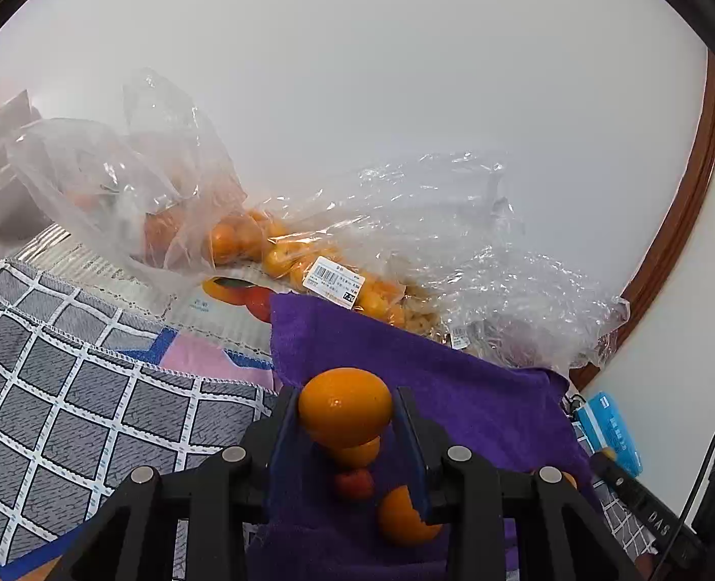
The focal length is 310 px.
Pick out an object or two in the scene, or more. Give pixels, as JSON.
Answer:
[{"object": "checked cloth", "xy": [46, 395]}]

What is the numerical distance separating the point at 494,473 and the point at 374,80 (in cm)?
37.7

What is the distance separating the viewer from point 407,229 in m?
0.339

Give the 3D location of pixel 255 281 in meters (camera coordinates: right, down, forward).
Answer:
(-0.101, -0.009, 0.300)

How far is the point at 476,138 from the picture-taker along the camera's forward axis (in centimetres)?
34.9

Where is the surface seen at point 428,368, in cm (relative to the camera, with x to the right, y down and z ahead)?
(6.9, 7.5, 29.0)

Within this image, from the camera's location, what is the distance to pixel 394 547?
0.137m

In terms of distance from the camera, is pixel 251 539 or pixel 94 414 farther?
pixel 94 414

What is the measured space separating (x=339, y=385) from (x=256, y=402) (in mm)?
105

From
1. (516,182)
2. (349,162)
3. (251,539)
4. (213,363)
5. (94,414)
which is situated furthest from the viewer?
(516,182)

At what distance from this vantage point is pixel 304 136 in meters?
0.328

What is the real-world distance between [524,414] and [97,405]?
401 millimetres

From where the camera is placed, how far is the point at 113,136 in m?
0.136

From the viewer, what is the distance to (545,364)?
37.8 centimetres

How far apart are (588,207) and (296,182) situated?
0.474 meters

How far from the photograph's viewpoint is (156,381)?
15.9 cm

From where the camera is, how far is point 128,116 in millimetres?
139

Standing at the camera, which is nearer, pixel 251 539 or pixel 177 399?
pixel 251 539
